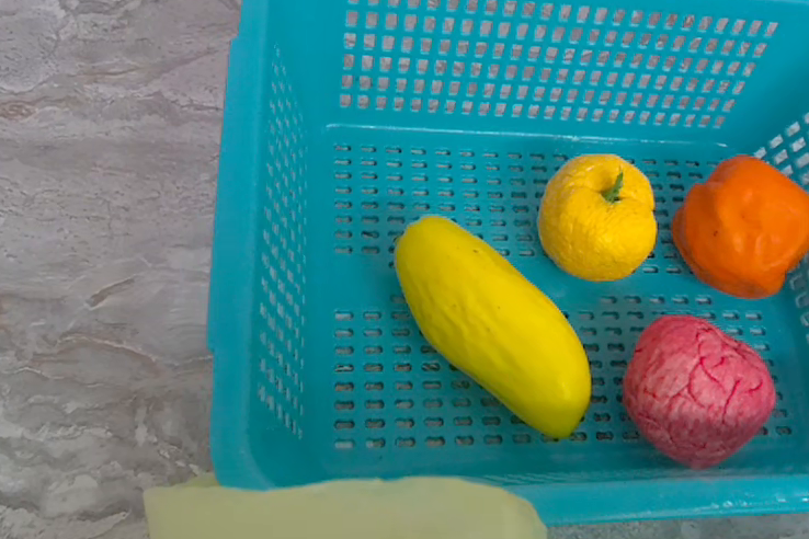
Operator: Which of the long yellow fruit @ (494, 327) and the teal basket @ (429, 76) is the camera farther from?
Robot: Farther: the teal basket
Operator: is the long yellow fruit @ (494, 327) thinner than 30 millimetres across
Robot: nope
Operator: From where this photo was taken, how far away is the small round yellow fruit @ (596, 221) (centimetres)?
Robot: About 38.9 centimetres.
